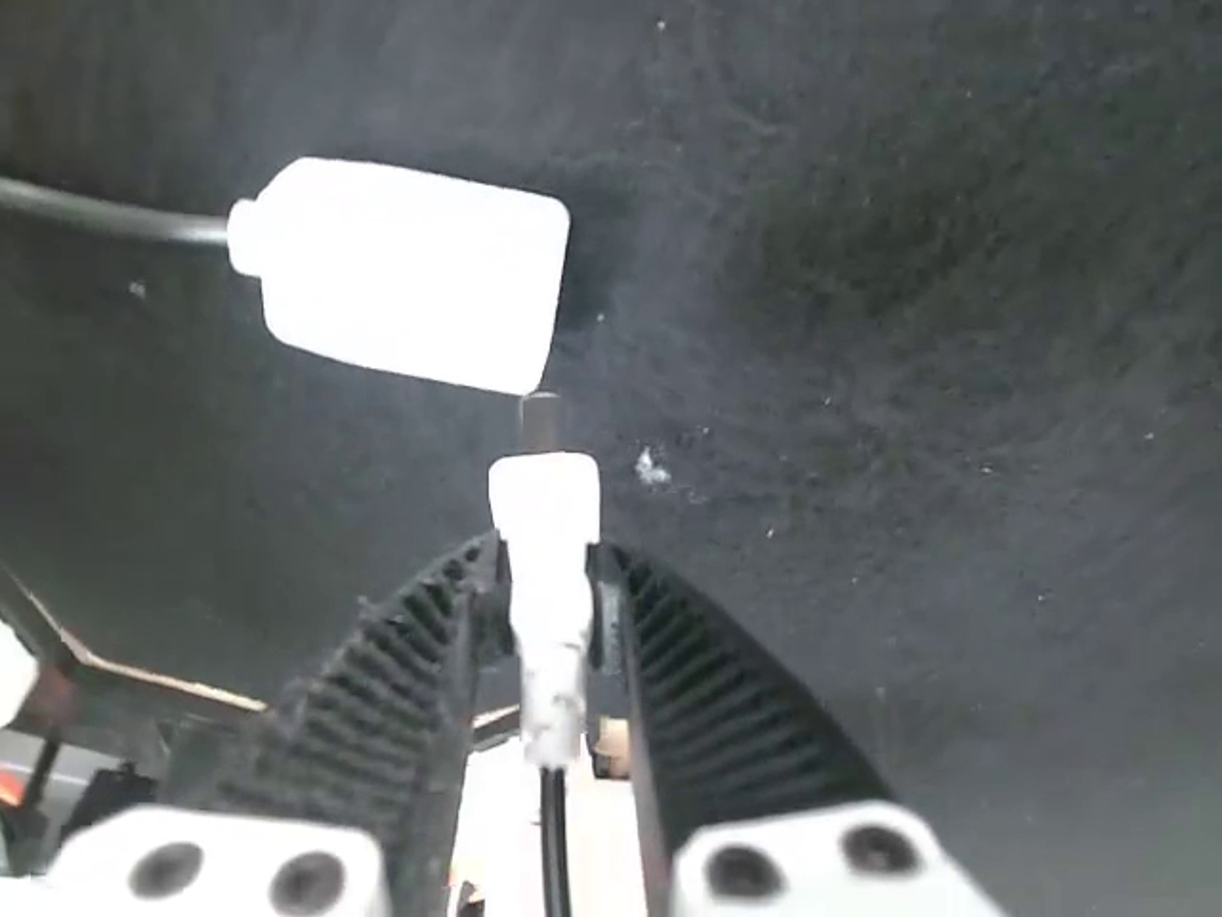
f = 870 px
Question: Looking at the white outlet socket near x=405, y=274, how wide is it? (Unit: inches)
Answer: Roughly 1.3 inches.

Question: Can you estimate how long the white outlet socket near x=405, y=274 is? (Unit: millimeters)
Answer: Approximately 56 millimeters.

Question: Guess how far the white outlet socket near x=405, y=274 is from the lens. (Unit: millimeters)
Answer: Approximately 139 millimeters.

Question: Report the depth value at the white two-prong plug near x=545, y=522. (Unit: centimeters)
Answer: Estimated at 12.9 centimeters.

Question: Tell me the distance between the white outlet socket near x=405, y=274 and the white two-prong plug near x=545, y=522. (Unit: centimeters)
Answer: They're about 4.6 centimeters apart.

